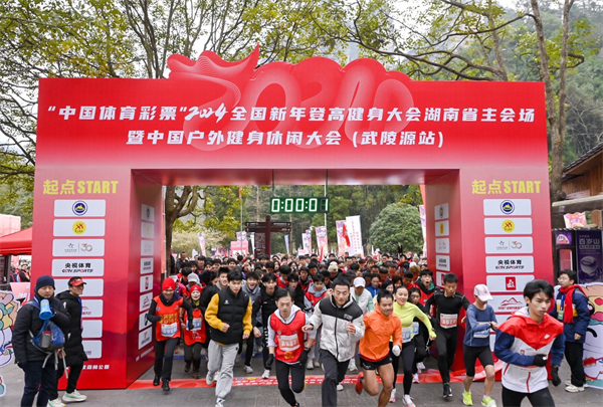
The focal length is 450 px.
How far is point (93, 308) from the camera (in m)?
7.37
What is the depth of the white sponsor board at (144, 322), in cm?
831.2
